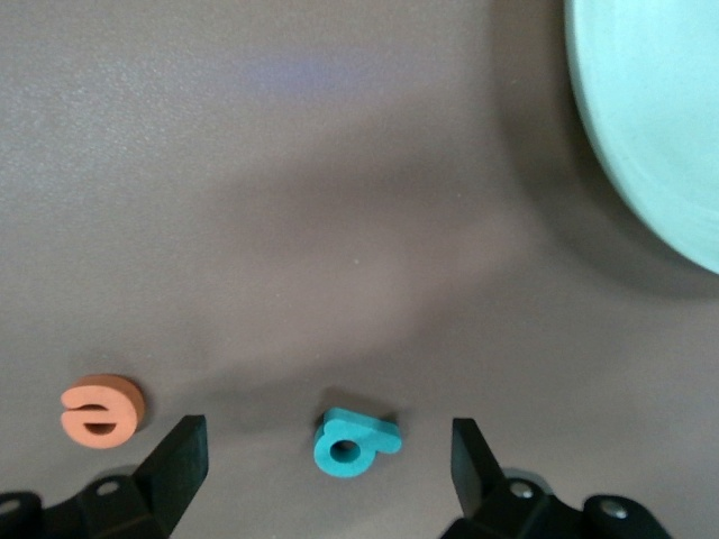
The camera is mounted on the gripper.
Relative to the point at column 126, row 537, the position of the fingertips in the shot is higher.
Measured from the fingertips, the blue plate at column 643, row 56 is 16.8 centimeters away.
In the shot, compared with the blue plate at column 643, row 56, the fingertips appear lower.
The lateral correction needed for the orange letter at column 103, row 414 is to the left.
